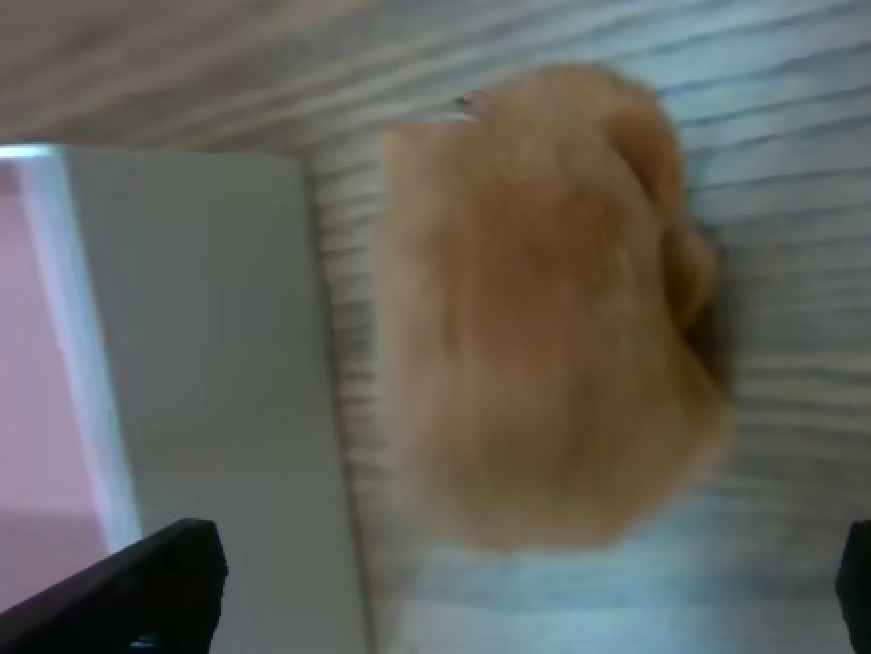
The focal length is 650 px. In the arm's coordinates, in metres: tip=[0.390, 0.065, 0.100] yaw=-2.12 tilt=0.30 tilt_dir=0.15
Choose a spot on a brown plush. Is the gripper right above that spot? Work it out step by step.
Brown plush: at (556, 404)
Spot straight below the gripper: (553, 473)
Offset right in the image ≈ 0.001 m
Offset up in the image ≈ 0.014 m
Image right, in the arm's axes = (cos(yaw), sin(yaw)) = (cos(-2.12), sin(-2.12)) = (-0.522, -0.853)
Image up, in the arm's axes = (-sin(yaw), cos(yaw)) = (0.853, -0.522)
Move = offset right × image right + offset up × image up = 0.001 × (-0.522, -0.853) + 0.014 × (0.853, -0.522) = (0.011, -0.008) m
New position = tip + move = (0.390, 0.065) + (0.011, -0.008) = (0.401, 0.057) m
Length of the move = √(0.011² + (-0.008)²) = 0.014 m
Lined up (within 0.02 m)? 0.014 < 0.02, so yes
